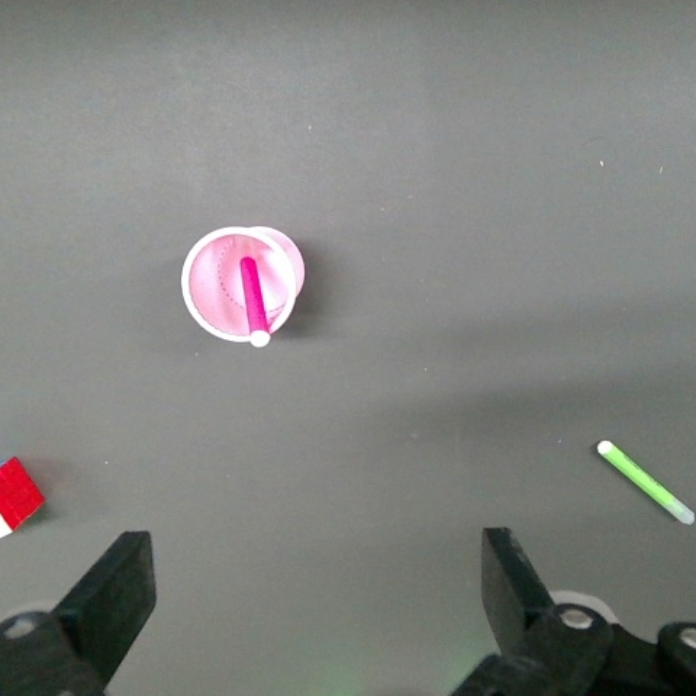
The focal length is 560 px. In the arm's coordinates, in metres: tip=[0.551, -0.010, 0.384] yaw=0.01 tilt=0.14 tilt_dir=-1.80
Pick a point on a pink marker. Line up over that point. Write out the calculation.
Pink marker: at (258, 326)
Where the gripper would land: (357, 327)
Gap right in the picture ≈ -0.073 m
Gap up in the picture ≈ 0.023 m
Picture right, in the arm's axes = (cos(yaw), sin(yaw)) = (cos(0.01), sin(0.01)) = (1.000, 0.010)
Picture up, in the arm's axes = (-sin(yaw), cos(yaw)) = (-0.010, 1.000)
Move = gap right * picture right + gap up * picture up = -0.073 * (1.000, 0.010) + 0.023 * (-0.010, 1.000) = (-0.073, 0.022) m
New position = tip + move = (0.551, -0.010) + (-0.073, 0.022) = (0.478, 0.012) m
Distance to move = sqrt((-0.073)^2 + 0.022^2) = 0.076 m
Lined up before moving (within 0.02 m)? 0.076 >= 0.02, so no
